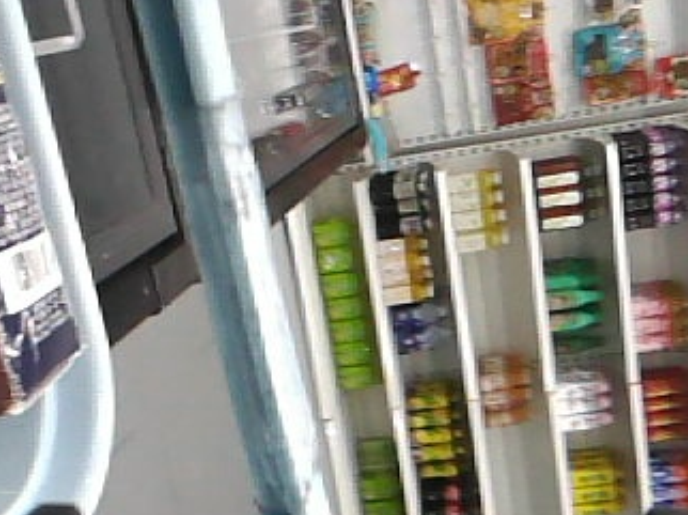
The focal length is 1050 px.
Question: How far does the camera sit from the spot at pixel 321,139? Use cm. Format: JSON
Answer: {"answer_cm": 136.5}

Question: How far is it from the spot at pixel 129,95 over to the spot at pixel 16,26? Use cm. Format: JSON
Answer: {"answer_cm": 49.1}

Question: More than 40cm between the camera and the spot at pixel 129,95? Format: JSON
Answer: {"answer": true}

Question: How much distance separates the camera from the spot at pixel 26,360? Use cm. Format: JSON
Answer: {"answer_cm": 26.6}

Question: For this image, is the camera closer to the spot at pixel 16,26 or not, when compared with the spot at pixel 242,238? Format: JSON
Answer: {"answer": false}

Question: i need the depth for the spot at pixel 26,150
Use cm. Format: JSON
Answer: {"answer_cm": 29.4}

Question: For this image, determine the depth of the spot at pixel 182,92. Use cm. Format: JSON
Answer: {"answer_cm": 18.2}

